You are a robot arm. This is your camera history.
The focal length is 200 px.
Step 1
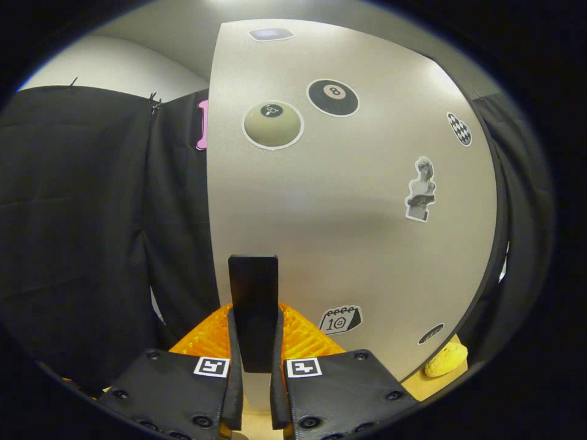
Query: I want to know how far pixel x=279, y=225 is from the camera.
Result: Close to 0.135 m.
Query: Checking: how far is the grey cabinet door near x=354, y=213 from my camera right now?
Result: It's 0.135 m away.
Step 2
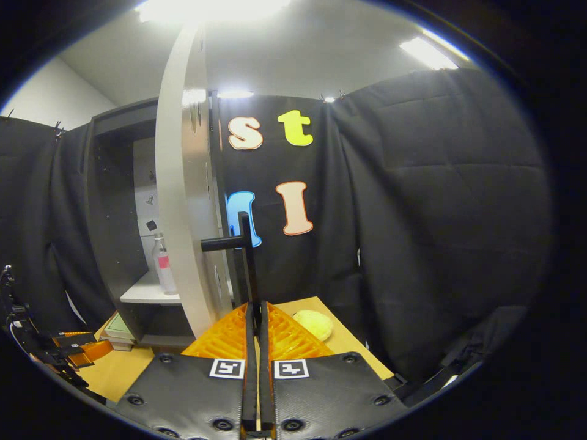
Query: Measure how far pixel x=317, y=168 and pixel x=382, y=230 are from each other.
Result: About 0.512 m apart.
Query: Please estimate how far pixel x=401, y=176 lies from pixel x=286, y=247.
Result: Just about 0.692 m.
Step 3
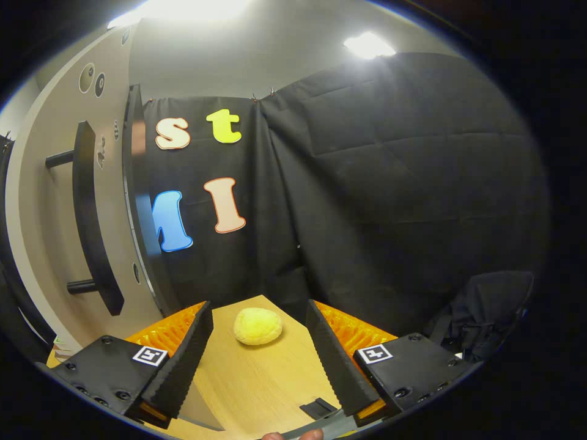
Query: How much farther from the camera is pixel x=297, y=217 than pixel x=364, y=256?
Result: Just about 0.149 m.
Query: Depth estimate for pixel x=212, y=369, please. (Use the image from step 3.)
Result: Roughly 0.356 m.
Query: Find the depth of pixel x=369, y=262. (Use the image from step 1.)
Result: Estimated at 0.138 m.
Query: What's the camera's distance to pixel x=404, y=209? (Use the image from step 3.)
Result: Pixel x=404, y=209 sits about 0.675 m away.
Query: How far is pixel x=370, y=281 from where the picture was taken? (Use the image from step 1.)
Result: About 0.140 m.
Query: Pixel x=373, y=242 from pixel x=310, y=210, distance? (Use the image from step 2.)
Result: Straight line: 0.381 m.
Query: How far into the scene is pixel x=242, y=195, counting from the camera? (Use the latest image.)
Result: Around 0.976 m.
